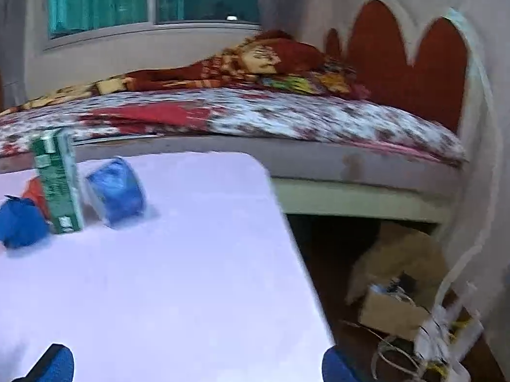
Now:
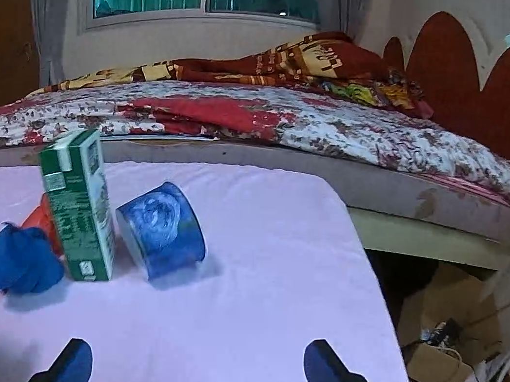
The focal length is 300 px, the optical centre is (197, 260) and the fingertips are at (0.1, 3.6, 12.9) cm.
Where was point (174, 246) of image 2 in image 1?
[123, 196]
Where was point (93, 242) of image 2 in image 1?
[69, 201]
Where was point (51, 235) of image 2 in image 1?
[39, 202]
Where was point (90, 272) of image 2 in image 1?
[68, 225]
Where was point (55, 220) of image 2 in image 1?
[43, 188]
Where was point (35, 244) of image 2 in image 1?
[28, 209]
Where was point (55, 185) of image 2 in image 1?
[43, 163]
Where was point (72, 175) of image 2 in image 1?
[54, 155]
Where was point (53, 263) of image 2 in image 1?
[41, 222]
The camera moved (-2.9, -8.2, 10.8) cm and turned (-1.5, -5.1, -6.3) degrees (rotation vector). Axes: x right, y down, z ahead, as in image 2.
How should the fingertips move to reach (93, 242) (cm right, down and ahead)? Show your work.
Same point in image 1: (69, 201)
Lens distortion: too large to triangulate
Estimated depth ~ 24.4 cm
Right of the camera ~ -8.8 cm
Down from the camera ~ -1.5 cm
From the fingertips = (right, down, depth) - fingertips = (-8.8, -1.5, 24.4) - (0.1, 3.6, 12.9) = (-8.9, -5.1, 11.5) cm
Is that point where the fingertips would close? no
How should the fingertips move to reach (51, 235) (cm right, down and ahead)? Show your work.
Same point in image 1: (39, 202)
Lens distortion: too large to triangulate
Estimated depth ~ 28.1 cm
Right of the camera ~ -14.9 cm
Down from the camera ~ -2.6 cm
From the fingertips = (right, down, depth) - fingertips = (-14.9, -2.6, 28.1) - (0.1, 3.6, 12.9) = (-15.0, -6.2, 15.2) cm
Is that point where the fingertips would close? no
